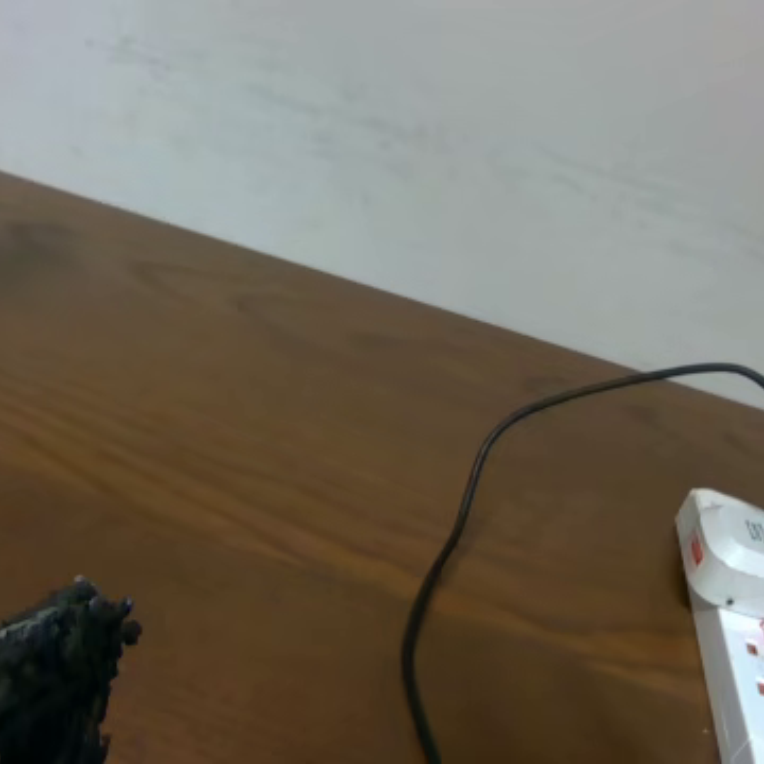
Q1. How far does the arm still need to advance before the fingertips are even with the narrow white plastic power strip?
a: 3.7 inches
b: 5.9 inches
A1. b

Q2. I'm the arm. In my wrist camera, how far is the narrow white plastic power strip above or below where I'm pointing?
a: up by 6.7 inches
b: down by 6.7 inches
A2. b

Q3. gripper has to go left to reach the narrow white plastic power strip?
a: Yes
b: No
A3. b

